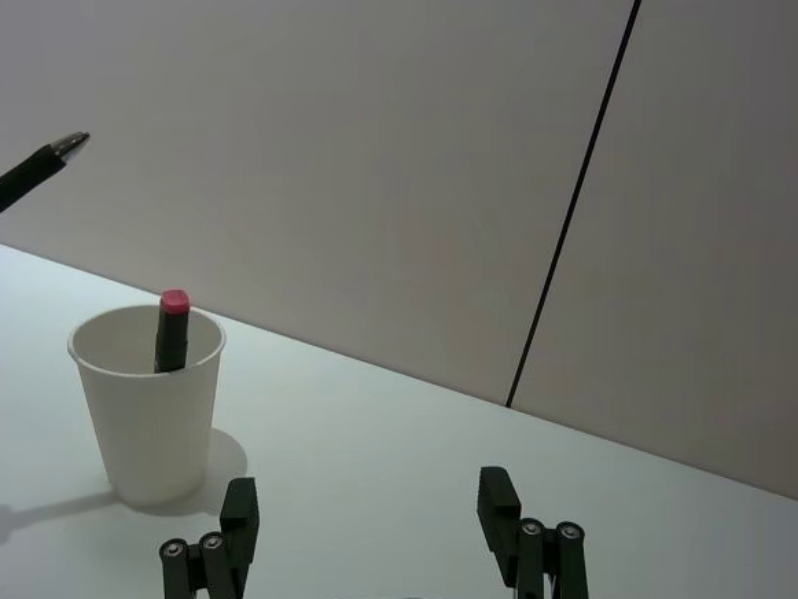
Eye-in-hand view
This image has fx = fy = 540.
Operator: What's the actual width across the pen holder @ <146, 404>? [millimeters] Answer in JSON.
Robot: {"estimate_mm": 75}
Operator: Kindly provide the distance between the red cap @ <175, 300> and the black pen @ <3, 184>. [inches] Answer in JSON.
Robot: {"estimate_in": 3.5}
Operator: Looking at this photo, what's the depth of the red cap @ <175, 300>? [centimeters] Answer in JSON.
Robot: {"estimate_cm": 27.0}
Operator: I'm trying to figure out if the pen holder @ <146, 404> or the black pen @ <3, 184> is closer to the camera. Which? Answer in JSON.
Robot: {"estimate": "black pen"}
